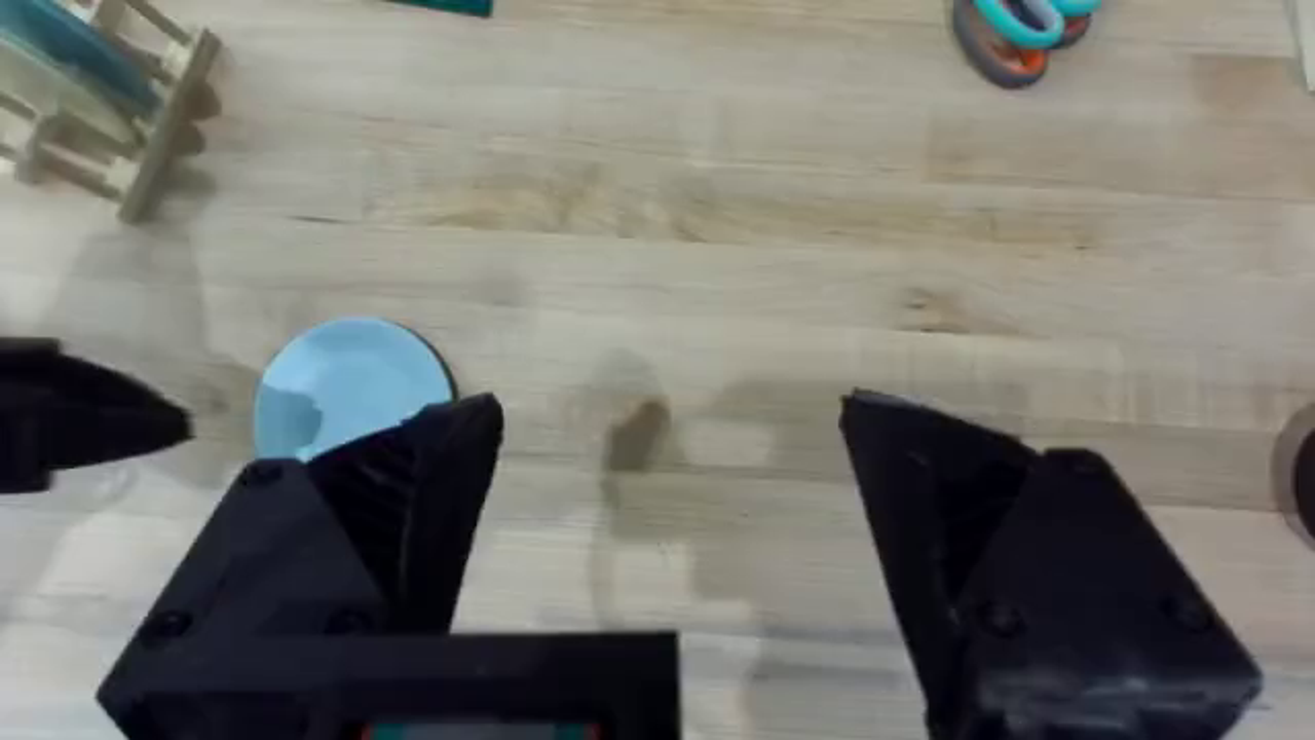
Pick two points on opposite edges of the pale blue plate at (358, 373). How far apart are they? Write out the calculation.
True size: about 10.8 cm
Edges: (253, 416), (429, 346)
Apparent size = sqrt((429 - 253)^2 + (416 - 346)^2) = 189 px
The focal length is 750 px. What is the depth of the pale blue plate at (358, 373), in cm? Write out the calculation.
Distance = focal length * true size / apparent size = 750 * 10.8 / 189 = 42.9 cm
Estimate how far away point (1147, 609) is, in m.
0.11
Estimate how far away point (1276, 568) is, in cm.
42.1
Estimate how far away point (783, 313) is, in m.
0.44
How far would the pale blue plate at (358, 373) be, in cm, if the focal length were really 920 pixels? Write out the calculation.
Distance = focal length * true size / apparent size = 920 * 10.8 / 189 = 52.6 cm
